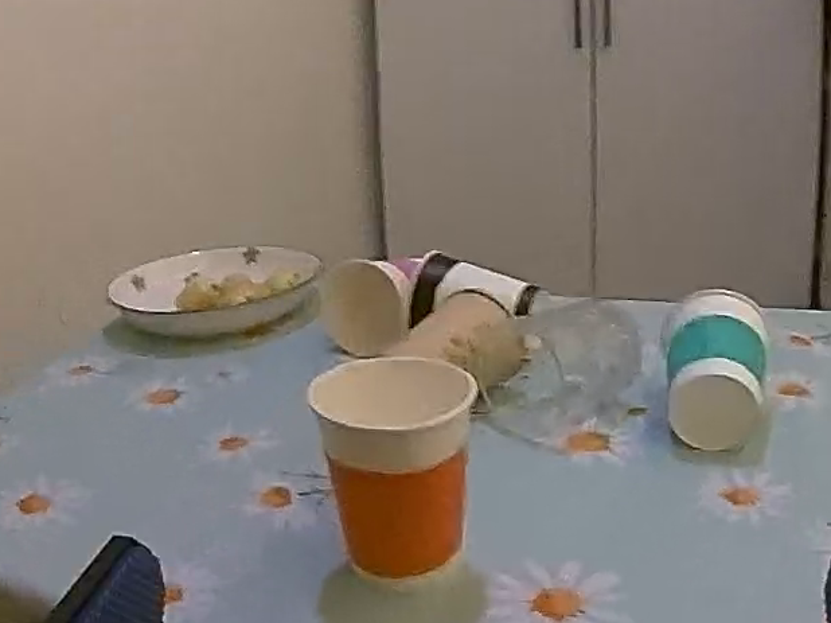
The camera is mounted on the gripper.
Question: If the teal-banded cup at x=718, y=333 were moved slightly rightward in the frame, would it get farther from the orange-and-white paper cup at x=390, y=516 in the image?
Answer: Yes

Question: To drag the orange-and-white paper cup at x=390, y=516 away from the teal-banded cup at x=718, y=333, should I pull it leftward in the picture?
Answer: Yes

